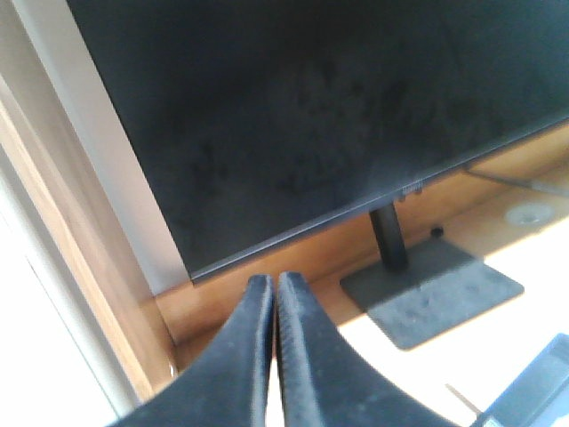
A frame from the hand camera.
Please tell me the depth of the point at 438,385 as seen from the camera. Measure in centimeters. 44.3 cm.
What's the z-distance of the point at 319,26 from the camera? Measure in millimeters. 441 mm.
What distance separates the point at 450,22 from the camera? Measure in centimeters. 47.5 cm.
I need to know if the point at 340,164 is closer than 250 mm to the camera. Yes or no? No.
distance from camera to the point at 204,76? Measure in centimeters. 42.5 cm.
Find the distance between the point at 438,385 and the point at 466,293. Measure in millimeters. 145 mm.
